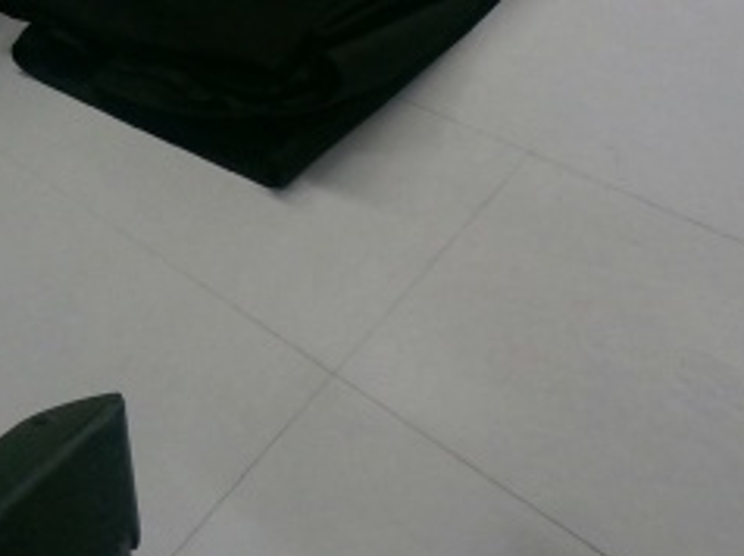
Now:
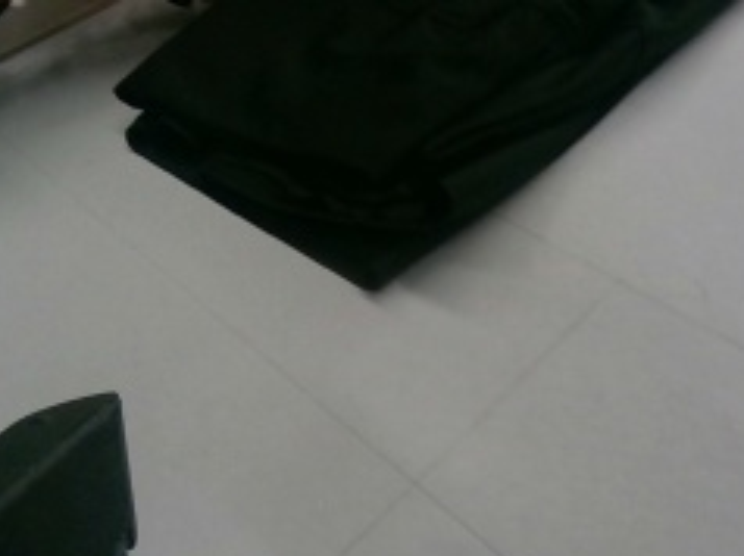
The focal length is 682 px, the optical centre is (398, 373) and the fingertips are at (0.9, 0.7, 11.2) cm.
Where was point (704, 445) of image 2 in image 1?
[622, 304]
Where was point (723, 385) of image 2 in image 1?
[640, 245]
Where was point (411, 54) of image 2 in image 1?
out of view
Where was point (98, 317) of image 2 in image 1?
[3, 247]
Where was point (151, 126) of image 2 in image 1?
[40, 41]
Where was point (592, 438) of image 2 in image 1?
[508, 310]
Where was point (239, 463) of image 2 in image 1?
[157, 375]
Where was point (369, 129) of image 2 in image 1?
[261, 18]
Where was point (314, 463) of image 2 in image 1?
[231, 366]
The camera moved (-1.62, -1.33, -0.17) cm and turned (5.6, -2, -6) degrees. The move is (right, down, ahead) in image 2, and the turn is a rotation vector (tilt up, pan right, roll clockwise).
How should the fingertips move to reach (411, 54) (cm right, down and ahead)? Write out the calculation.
Same point in image 1: out of view, so can't triangulate
Depth ≈ 26.0 cm
Right of the camera = (x − centre x) × depth / focal length = (411 − 398) × 26.0 / 682 = 0.5 cm
Down from the camera = (y − centre y) × depth / focal length = (54 − 373) × 26.0 / 682 = -12.2 cm
From the fingertips = (right, down, depth) − fingertips = (0.5, -12.2, 26.0) − (0.9, 0.7, 11.2) = (-0.4, -12.9, 14.8) cm
Between the fingers? no
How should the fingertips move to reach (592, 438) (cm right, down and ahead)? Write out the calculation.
Same point in image 1: (508, 310)
Lens distortion: small
Without the rotation = (508, 310) rotated by (-5.6, 2, 6) degrees = (535, 390)
Parallax in x = 535 − 592 = -57 px
Pixels from centre = 535 − 398 = 137 px
Depth = (focal length × move right − pixels from centre × move ahead) / parallax = (682 × (-1.62) − 137 × (-0.17)) / (-57) = (-1104.84 − (-23.29)) / (-57) = -1081.55 / (-57) = 19.0 cm
Right of the camera = (x − centre x) × depth / focal length = (592 − 398) × 19.0 / 682 = 5.4 cm
Down from the camera = (y − centre y) × depth / focal length = (438 − 373) × 19.0 / 682 = 1.8 cm
From the fingertips = (right, down, depth) − fingertips = (5.4, 1.8, 19.0) − (0.9, 0.7, 11.2) = (4.5, 1.1, 7.8) cm
Between the fingers? no
